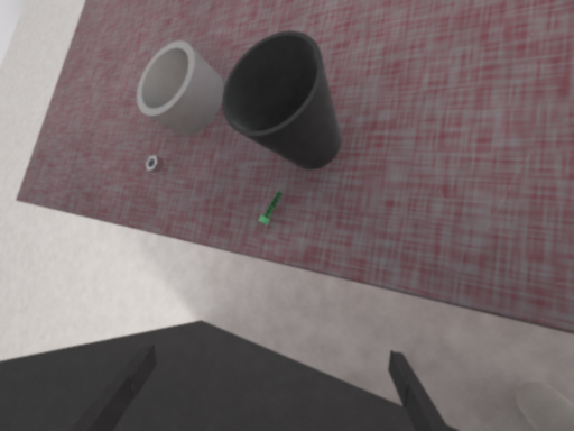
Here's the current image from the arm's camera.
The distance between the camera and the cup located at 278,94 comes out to 8.5 inches.
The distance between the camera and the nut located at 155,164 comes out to 13.0 inches.
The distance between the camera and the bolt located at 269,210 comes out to 9.6 inches.
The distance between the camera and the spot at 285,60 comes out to 7.4 inches.
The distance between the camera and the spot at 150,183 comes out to 13.5 inches.
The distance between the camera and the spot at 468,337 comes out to 26.3 inches.
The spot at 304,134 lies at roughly 6.8 inches from the camera.
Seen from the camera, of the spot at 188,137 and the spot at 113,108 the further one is the spot at 113,108.
